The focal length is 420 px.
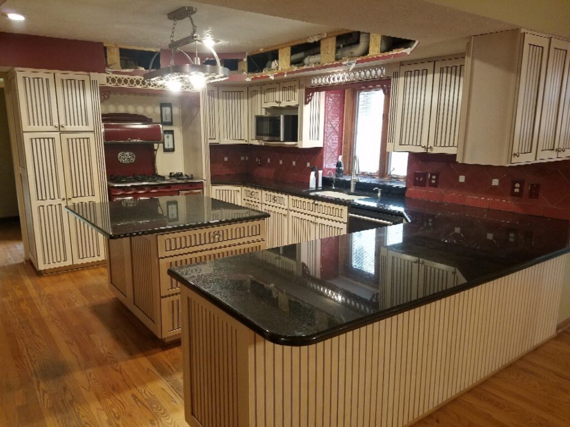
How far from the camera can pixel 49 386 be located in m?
2.54

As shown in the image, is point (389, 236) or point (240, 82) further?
point (240, 82)

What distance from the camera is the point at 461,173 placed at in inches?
143

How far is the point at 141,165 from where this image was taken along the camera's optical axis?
212 inches

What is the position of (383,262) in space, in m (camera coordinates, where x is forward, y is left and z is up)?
(2.06, -0.49, -0.24)

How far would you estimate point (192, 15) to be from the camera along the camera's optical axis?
340 cm

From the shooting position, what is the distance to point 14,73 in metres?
4.08

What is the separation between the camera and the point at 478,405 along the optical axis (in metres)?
2.32

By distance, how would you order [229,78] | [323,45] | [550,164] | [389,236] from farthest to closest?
[229,78] → [323,45] → [550,164] → [389,236]

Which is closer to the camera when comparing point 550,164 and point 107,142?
point 550,164

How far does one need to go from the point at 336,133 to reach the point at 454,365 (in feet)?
11.1

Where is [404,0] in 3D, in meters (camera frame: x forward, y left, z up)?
(1.81, -0.52, 0.93)

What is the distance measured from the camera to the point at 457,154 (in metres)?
2.73

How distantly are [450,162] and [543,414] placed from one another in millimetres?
2114

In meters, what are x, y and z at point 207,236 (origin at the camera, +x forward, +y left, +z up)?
(2.98, 0.56, -0.17)

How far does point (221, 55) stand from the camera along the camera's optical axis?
17.0ft

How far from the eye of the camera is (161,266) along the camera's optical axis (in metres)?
2.81

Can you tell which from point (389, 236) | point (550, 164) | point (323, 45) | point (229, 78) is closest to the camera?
point (389, 236)

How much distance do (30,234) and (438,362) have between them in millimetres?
4394

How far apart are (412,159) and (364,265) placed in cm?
230

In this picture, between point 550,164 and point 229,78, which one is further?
point 229,78

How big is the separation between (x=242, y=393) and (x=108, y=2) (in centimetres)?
292

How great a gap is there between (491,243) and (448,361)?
2.49ft
